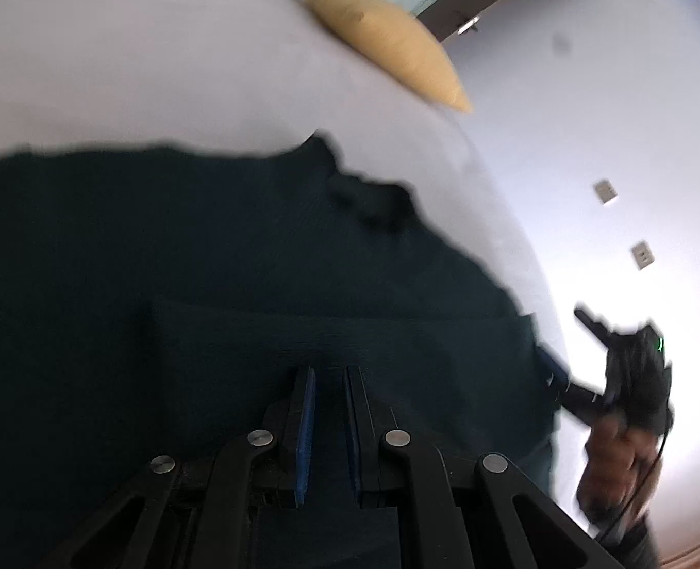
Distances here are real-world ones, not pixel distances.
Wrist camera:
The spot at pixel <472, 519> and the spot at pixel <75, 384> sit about 0.142 metres from each other.
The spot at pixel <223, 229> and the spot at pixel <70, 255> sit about 0.080 metres from each other.
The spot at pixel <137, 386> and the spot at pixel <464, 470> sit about 0.119 metres from each other.
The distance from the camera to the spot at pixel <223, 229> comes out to 0.151 metres.
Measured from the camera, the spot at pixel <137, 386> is 0.100 metres away.
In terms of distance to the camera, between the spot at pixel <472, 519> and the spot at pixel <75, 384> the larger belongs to the spot at pixel <75, 384>.
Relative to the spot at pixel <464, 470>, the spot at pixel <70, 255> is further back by 0.030 metres.
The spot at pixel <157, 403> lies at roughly 0.099 metres from the camera.
